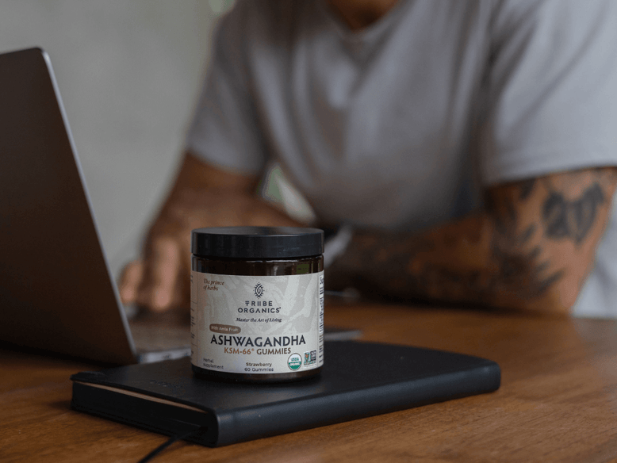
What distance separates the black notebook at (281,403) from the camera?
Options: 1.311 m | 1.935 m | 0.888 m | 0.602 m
0.602 m
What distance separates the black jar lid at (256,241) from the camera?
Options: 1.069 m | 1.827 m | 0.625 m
0.625 m
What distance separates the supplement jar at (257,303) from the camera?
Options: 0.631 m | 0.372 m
0.631 m
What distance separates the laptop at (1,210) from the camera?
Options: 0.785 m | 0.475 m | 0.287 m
0.785 m
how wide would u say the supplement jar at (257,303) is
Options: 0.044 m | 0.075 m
0.075 m
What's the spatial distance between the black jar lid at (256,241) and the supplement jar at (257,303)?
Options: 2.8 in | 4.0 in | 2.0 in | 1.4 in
1.4 in
